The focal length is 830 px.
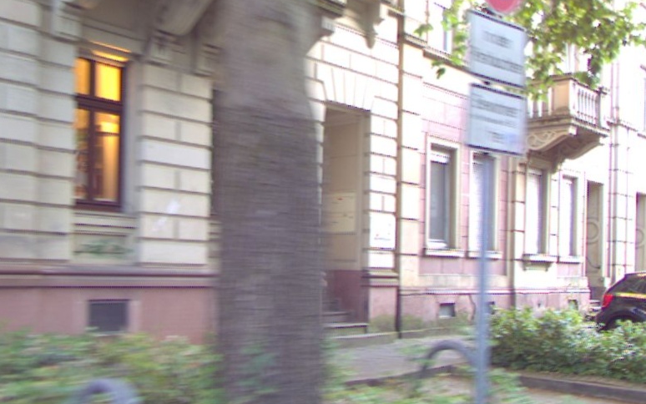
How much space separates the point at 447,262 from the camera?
16.4m

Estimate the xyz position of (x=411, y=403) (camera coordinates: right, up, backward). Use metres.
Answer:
(0.91, -2.04, -8.92)

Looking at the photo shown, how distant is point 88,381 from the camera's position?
16.3ft

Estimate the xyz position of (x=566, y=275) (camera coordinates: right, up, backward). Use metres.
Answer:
(5.56, -1.71, -20.84)

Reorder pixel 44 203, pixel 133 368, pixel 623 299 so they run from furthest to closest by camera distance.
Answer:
pixel 623 299 → pixel 44 203 → pixel 133 368

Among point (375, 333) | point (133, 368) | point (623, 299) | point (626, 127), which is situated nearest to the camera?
point (133, 368)

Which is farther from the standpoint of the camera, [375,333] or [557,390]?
[375,333]

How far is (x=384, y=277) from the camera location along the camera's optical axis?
14.2 m

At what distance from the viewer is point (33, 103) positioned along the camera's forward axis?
8.74 metres

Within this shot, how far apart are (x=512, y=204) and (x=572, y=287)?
3486mm

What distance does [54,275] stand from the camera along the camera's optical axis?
891 centimetres

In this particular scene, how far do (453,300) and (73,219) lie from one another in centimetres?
895

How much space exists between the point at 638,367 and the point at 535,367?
1.13 meters

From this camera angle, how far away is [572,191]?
2175 cm

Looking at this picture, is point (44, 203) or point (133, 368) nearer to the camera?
point (133, 368)

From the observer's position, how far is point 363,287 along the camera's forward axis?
14.1 meters

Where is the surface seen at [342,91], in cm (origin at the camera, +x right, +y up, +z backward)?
(26, 167, -1355)

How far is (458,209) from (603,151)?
760 centimetres

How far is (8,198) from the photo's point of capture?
333 inches

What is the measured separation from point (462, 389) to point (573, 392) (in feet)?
4.27

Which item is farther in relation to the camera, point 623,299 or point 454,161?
point 454,161

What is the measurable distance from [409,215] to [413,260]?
0.78 metres

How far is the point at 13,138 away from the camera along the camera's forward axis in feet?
28.0
